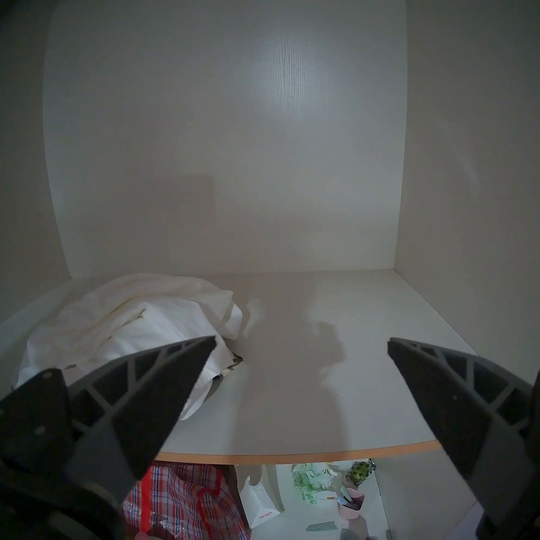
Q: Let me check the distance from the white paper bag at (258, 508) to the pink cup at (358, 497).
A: approximately 0.310m
